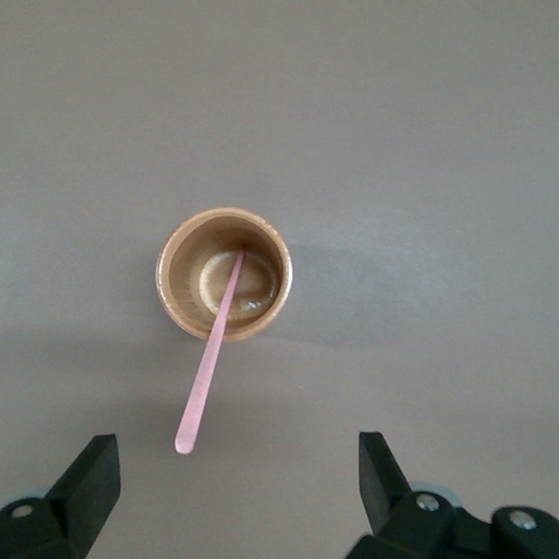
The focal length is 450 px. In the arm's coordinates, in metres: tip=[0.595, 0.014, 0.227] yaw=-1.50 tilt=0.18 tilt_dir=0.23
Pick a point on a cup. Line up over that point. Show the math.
Cup: pixel (210, 262)
Where the gripper would land: (261, 367)
Gap right in the picture ≈ -0.042 m
Gap up in the picture ≈ 0.090 m
Picture right, in the arm's axes = (cos(yaw), sin(yaw)) = (cos(-1.50), sin(-1.50)) = (0.071, -0.997)
Picture up, in the arm's axes = (-sin(yaw), cos(yaw)) = (0.997, 0.071)
Move = gap right * picture right + gap up * picture up = -0.042 * (0.071, -0.997) + 0.090 * (0.997, 0.071) = (0.087, 0.048) m
Goal = tip + move = (0.595, 0.014) + (0.087, 0.048) = (0.682, 0.062) m
Distance to move = sqrt(0.087^2 + 0.048^2) = 0.099 m
Lined up before moving (within 0.02 m)? 0.099 >= 0.02, so no
